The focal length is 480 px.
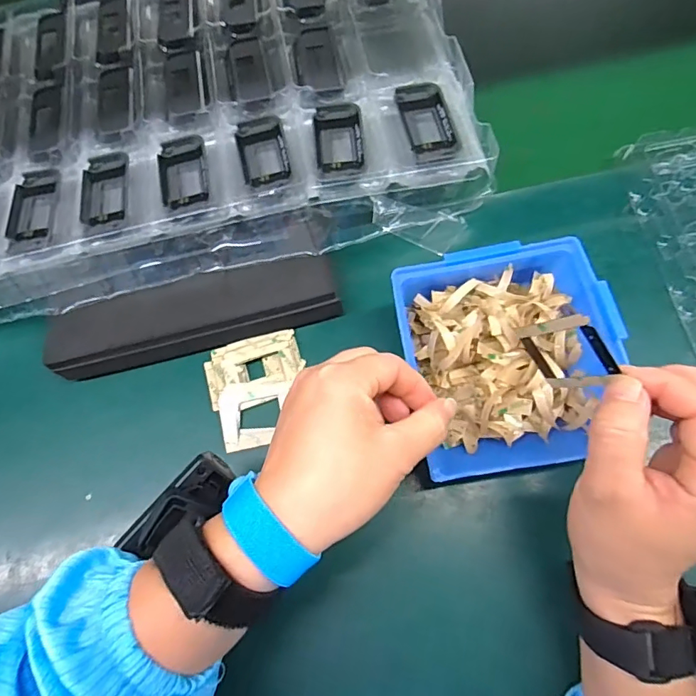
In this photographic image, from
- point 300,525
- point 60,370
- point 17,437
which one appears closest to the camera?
point 300,525

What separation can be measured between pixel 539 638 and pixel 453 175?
1.016 ft

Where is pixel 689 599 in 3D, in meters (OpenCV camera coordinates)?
(0.166, 0.122, 0.238)

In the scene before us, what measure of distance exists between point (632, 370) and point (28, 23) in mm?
576

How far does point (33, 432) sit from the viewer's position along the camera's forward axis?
1.286ft

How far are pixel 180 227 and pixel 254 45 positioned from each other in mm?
184

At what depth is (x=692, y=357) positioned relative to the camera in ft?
1.104

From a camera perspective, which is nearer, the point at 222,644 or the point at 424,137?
the point at 222,644

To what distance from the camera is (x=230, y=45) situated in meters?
0.404

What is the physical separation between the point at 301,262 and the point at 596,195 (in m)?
0.242

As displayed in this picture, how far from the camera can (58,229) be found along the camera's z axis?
35.8cm

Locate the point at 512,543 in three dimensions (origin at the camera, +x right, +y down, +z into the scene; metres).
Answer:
(0.105, 0.125, 0.310)

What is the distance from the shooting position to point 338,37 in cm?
40.3

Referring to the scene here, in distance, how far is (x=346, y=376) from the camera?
232mm

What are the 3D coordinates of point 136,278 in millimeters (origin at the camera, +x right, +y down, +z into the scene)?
(-161, -53, 361)

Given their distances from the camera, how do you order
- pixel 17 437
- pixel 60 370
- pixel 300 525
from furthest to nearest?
pixel 17 437 → pixel 60 370 → pixel 300 525

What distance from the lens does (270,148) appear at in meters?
0.368

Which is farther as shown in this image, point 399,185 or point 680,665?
point 399,185

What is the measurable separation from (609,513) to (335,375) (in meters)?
0.136

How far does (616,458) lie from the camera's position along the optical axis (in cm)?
21.1

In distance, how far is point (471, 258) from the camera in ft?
1.023

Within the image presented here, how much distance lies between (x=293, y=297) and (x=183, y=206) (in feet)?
0.352

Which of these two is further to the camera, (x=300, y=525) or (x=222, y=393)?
(x=222, y=393)
